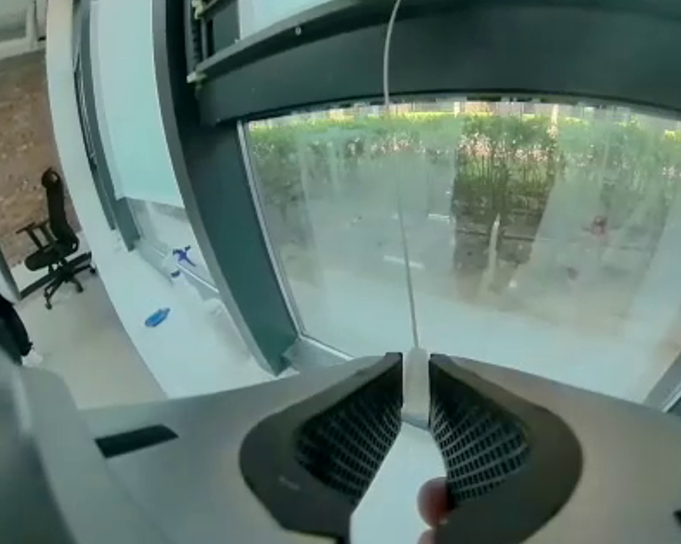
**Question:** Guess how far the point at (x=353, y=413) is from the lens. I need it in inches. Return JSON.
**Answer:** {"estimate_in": 3.4}

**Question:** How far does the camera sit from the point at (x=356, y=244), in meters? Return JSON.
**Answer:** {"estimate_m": 0.476}

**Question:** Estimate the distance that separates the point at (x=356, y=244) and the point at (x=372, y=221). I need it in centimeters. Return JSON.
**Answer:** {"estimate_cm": 6.6}

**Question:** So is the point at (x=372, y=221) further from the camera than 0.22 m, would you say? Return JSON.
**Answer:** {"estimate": true}

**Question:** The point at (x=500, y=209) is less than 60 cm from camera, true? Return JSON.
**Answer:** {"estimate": true}

